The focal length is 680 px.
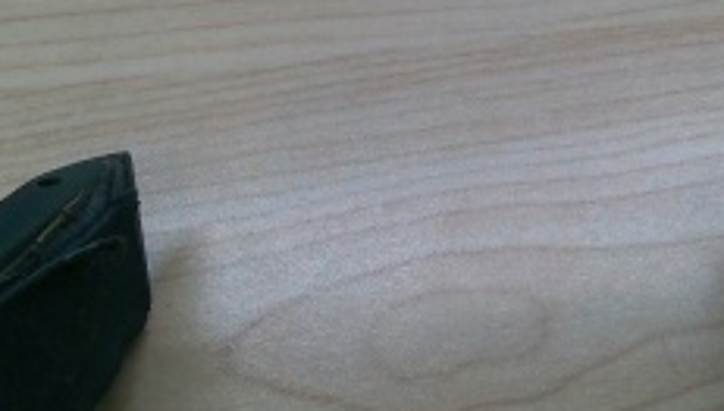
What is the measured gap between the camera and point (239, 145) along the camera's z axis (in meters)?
0.11

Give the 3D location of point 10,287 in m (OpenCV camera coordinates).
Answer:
(-0.032, 0.007, 0.064)

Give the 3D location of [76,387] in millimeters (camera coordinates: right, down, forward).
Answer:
(-30, 19, 74)

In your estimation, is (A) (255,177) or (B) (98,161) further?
(A) (255,177)

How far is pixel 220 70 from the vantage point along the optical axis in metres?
0.11

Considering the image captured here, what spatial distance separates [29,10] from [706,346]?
4.76 inches

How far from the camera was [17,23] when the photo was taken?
118mm

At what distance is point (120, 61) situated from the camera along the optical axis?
11.4cm

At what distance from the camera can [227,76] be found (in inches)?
4.39

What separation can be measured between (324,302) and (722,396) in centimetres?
5.5

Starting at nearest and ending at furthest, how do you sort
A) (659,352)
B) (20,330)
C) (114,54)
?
(20,330) → (659,352) → (114,54)

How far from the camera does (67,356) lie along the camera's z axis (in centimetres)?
7.2

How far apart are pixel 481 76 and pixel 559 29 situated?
0.65 inches

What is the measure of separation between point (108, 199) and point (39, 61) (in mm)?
50

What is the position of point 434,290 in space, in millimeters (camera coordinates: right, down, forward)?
(10, 12, 97)

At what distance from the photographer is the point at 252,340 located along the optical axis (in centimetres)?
9.6

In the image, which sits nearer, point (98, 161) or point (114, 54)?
point (98, 161)

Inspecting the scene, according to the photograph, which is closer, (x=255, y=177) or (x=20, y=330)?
(x=20, y=330)

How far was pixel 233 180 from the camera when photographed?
0.10m

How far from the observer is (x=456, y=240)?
0.10m

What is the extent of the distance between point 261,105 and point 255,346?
0.04 metres

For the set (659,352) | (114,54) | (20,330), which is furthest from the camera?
(114,54)
